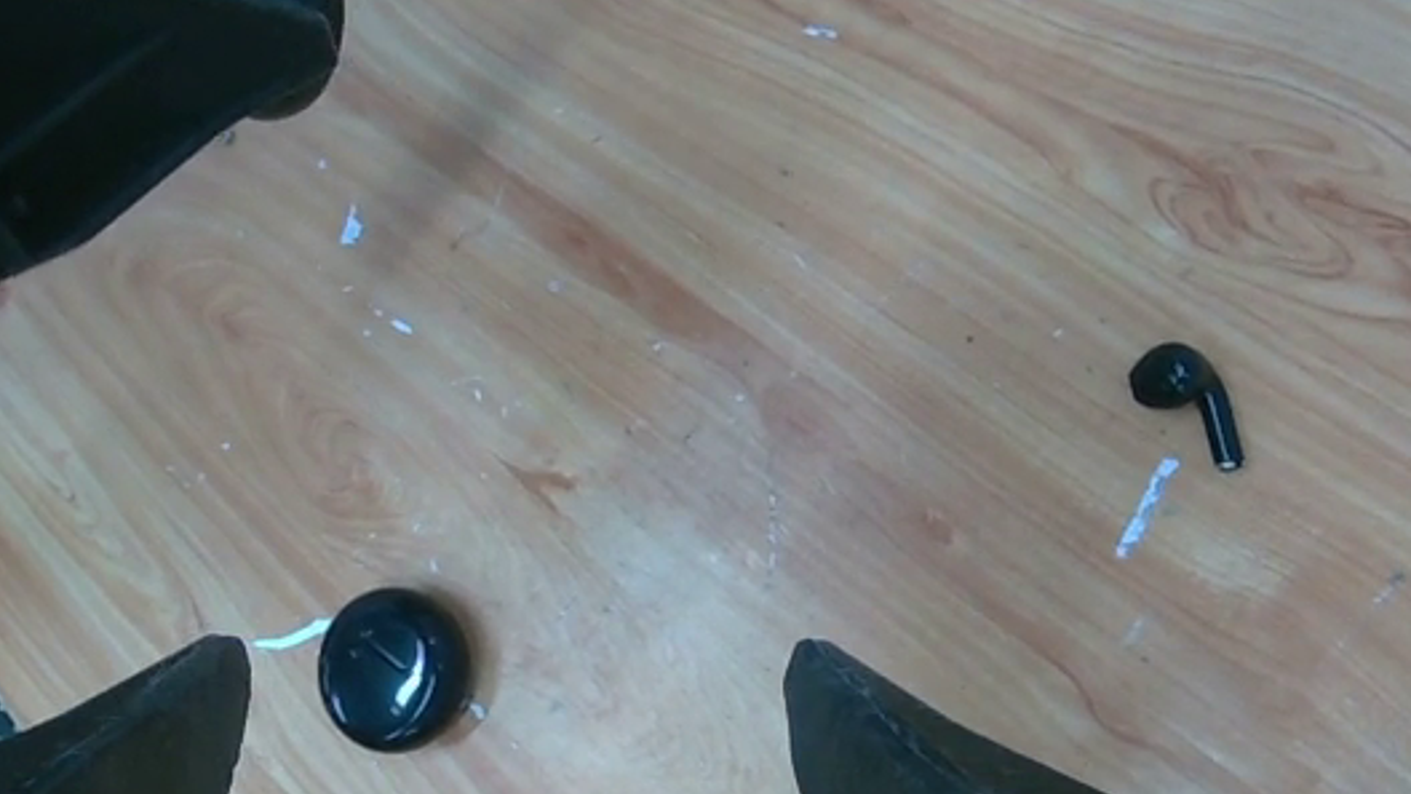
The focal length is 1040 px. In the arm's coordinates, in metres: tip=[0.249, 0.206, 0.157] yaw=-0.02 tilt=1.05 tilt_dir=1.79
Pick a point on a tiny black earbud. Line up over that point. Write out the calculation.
Tiny black earbud: pixel (1169, 378)
Going straight down, the gripper lands at: (743, 670)
Offset right in the image ≈ 0.105 m
Offset up in the image ≈ 0.066 m
Image right, in the arm's axes = (cos(yaw), sin(yaw)) = (cos(-0.02), sin(-0.02)) = (1.000, -0.020)
Image up, in the arm's axes = (-sin(yaw), cos(yaw)) = (0.020, 1.000)
Move = offset right × image right + offset up × image up = 0.105 × (1.000, -0.020) + 0.066 × (0.020, 1.000) = (0.106, 0.064) m
Goal = tip + move = (0.249, 0.206) + (0.106, 0.064) = (0.355, 0.270) m
Distance to move = √(0.106² + 0.064²) = 0.124 m
Already lined up (within 0.02 m)? 0.124 ≥ 0.02, so no
